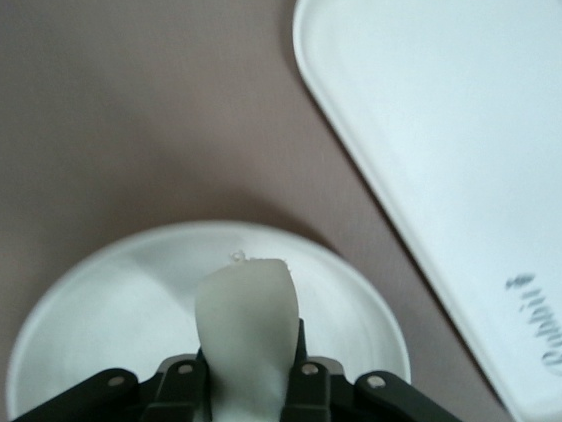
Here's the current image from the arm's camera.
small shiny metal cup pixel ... Not in frame
tray pixel ... <457, 115>
larger camera distance the spot at pixel <471, 387> or the spot at pixel <412, 244> ... The spot at pixel <471, 387>
closer: the spot at pixel <534, 399> or the plate at <108, 305> ... The plate at <108, 305>
